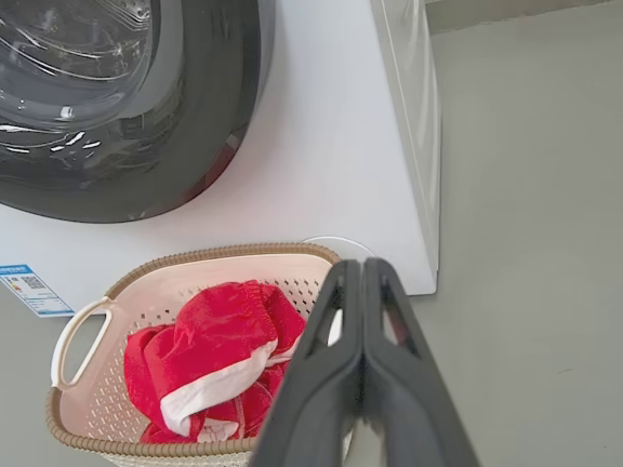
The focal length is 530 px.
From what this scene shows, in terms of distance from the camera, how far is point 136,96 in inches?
19.27

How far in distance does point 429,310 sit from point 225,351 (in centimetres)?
26.9

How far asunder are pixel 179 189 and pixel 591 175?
22.25 inches

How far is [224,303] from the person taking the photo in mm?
551

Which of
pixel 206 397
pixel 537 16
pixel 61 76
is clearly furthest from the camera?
pixel 537 16

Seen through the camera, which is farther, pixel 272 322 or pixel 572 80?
pixel 572 80

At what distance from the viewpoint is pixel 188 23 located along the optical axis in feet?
1.329

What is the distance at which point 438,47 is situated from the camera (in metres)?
1.145

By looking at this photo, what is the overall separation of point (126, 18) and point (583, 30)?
0.903 metres

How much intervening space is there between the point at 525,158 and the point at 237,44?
554 mm

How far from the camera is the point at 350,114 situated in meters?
0.478

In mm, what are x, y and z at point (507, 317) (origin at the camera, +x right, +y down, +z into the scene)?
(227, 98, 608)

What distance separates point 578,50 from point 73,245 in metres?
0.931

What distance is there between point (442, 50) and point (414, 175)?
0.698m

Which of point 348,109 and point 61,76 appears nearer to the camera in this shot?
point 348,109

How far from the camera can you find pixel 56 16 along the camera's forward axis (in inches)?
20.55

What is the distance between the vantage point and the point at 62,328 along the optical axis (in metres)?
0.841

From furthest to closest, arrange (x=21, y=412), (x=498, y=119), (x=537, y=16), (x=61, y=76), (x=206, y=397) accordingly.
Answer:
(x=537, y=16)
(x=498, y=119)
(x=21, y=412)
(x=61, y=76)
(x=206, y=397)

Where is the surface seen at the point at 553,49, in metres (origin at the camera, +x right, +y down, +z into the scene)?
(0.468, -0.359, 1.008)

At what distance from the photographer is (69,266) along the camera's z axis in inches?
28.30

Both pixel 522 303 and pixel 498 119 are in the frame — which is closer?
pixel 522 303

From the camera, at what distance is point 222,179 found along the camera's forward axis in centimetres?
56.0

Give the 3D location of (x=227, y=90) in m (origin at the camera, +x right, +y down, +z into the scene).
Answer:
(-0.068, -0.114, 0.429)
